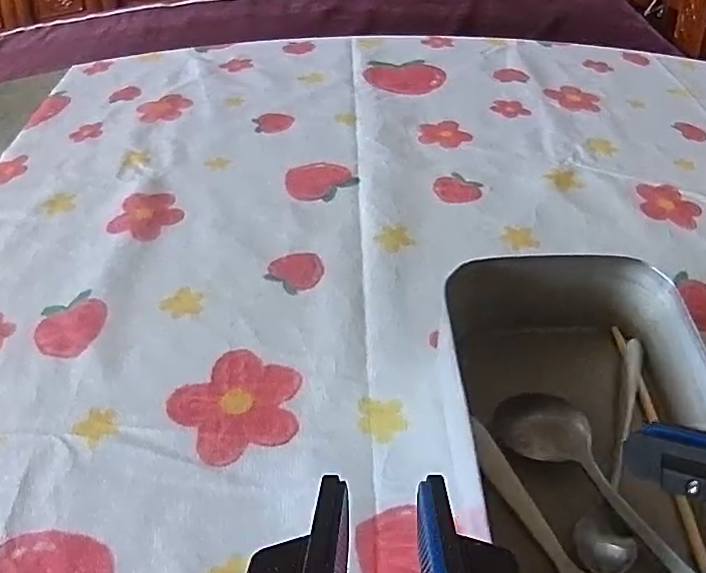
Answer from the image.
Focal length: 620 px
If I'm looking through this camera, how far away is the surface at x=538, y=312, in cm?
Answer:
~32 centimetres.
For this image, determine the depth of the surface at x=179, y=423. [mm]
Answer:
~295 millimetres.
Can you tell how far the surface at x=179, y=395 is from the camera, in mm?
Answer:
~307 millimetres.
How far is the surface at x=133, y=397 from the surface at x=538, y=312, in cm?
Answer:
~22 centimetres.
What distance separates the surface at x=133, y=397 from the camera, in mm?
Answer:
~307 millimetres.
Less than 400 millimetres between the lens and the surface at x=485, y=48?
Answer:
No.
